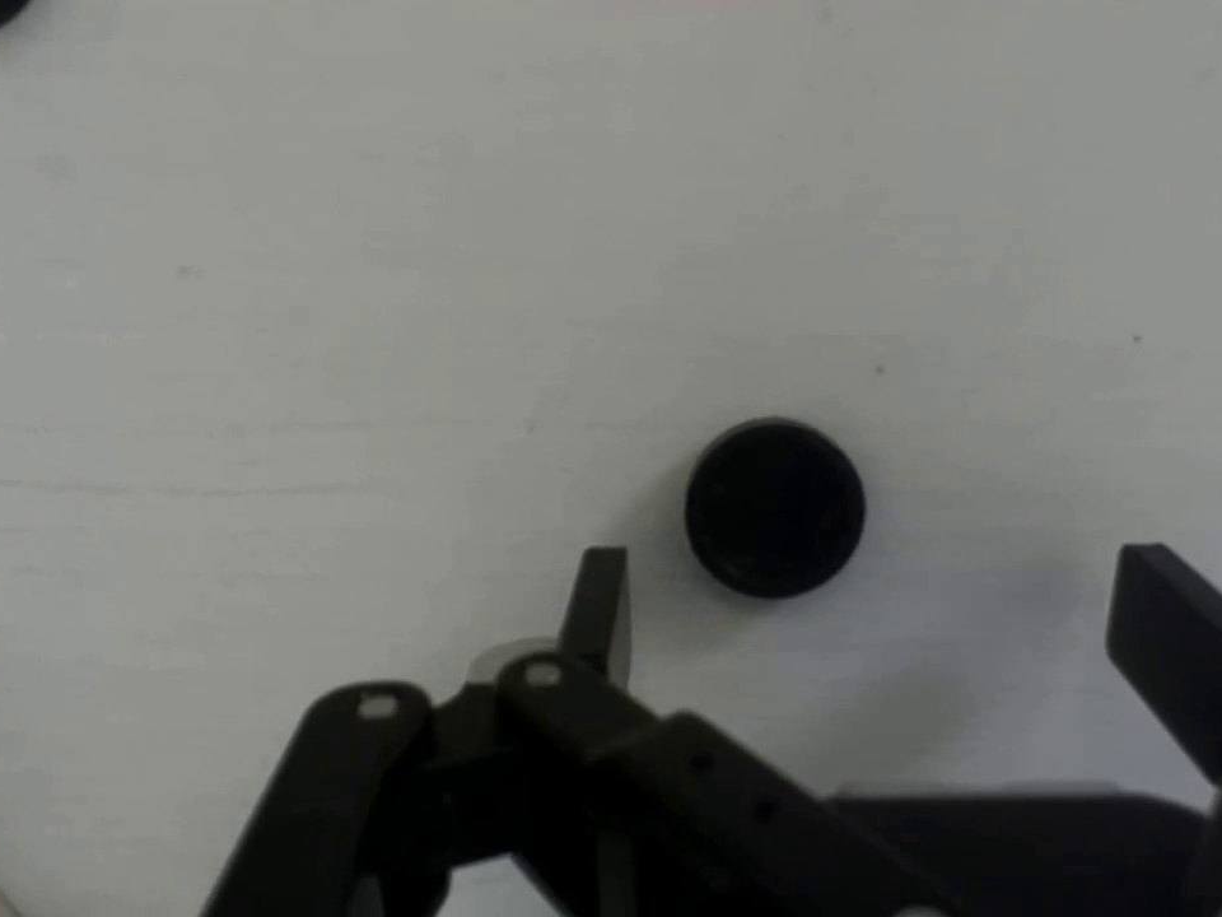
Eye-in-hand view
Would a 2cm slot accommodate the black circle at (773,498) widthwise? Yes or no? No
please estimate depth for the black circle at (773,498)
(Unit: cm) 16.4
